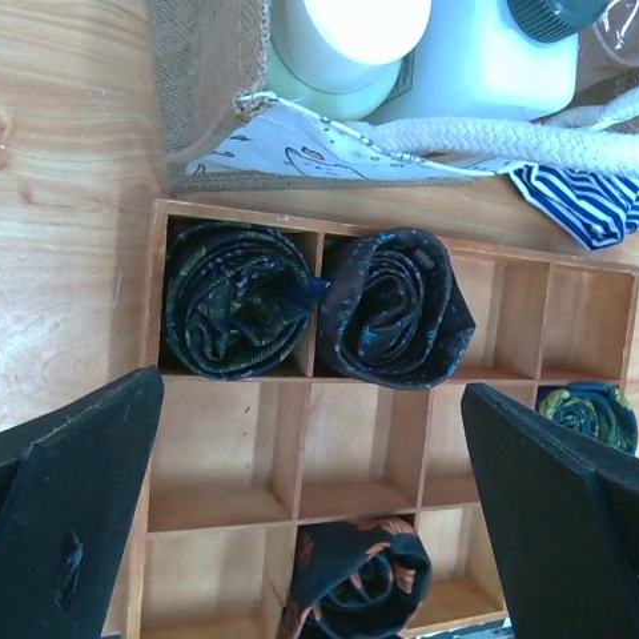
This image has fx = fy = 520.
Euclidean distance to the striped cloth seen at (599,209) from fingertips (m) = 0.340
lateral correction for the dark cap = right
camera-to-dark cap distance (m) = 0.169
